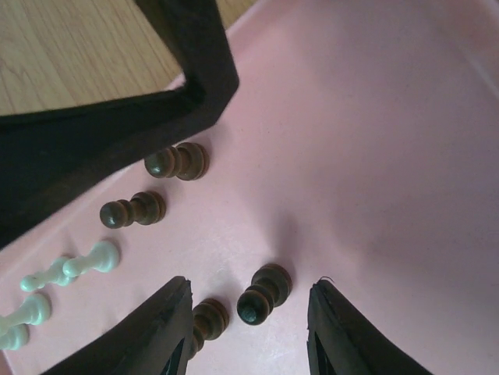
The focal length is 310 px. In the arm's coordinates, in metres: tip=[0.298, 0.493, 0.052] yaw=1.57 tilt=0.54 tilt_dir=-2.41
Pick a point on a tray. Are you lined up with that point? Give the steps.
Tray: at (390, 141)
Going straight down, the gripper lands at: (264, 284)
Offset right in the picture ≈ 0.039 m
Offset up in the picture ≈ 0.049 m
Picture right, in the arm's axes = (cos(yaw), sin(yaw)) = (cos(1.57), sin(1.57)) = (0.001, 1.000)
Picture up, in the arm's axes = (-sin(yaw), cos(yaw)) = (-1.000, 0.001)
Move = offset right * picture right + offset up * picture up = 0.039 * (0.001, 1.000) + 0.049 * (-1.000, 0.001) = (-0.049, 0.039) m
Target = tip + move = (0.298, 0.493) + (-0.049, 0.039) = (0.249, 0.532) m
Length of the move = sqrt((-0.049)^2 + 0.039^2) = 0.063 m
Lined up (within 0.02 m)? 0.063 >= 0.02, so no
